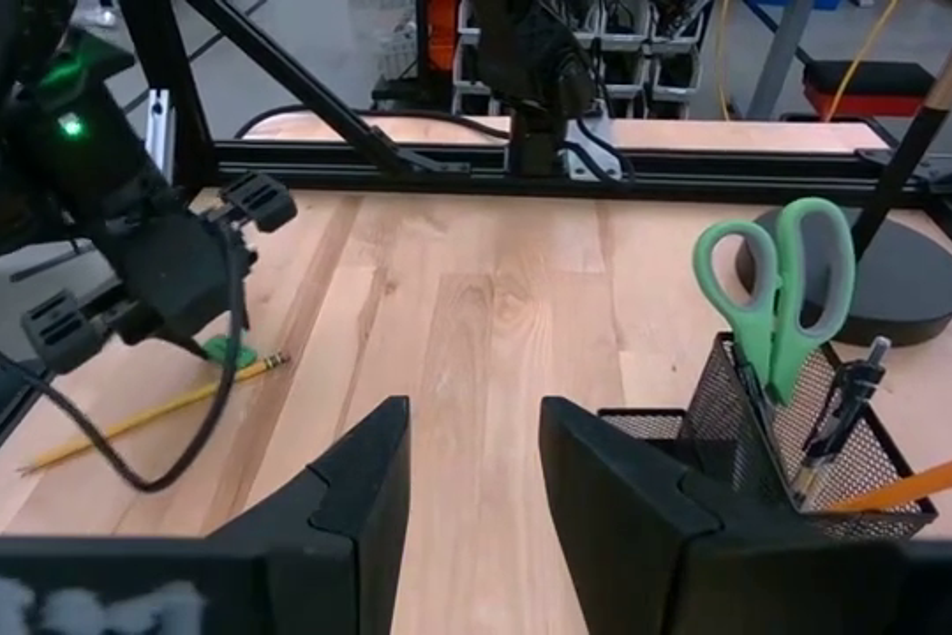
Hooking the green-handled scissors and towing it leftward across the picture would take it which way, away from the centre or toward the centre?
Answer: Toward the centre
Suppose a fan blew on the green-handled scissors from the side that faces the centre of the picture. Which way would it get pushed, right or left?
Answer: Right
